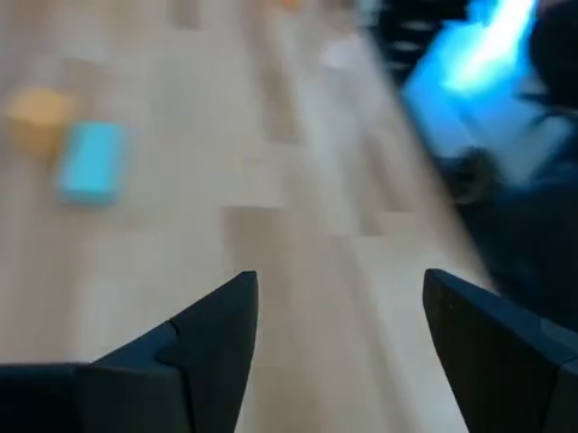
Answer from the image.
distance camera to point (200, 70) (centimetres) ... 38
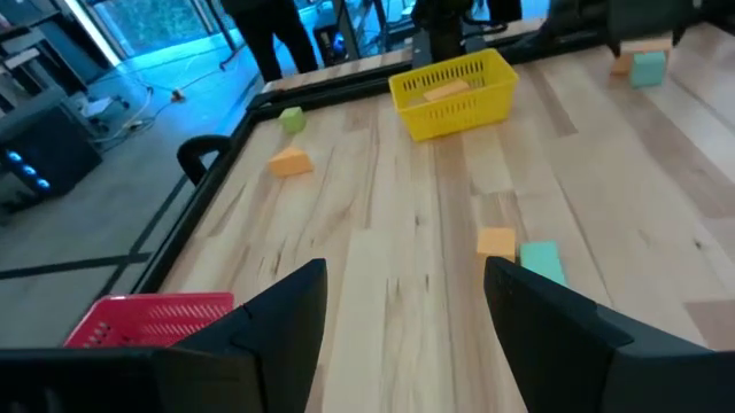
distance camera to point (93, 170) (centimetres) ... 298
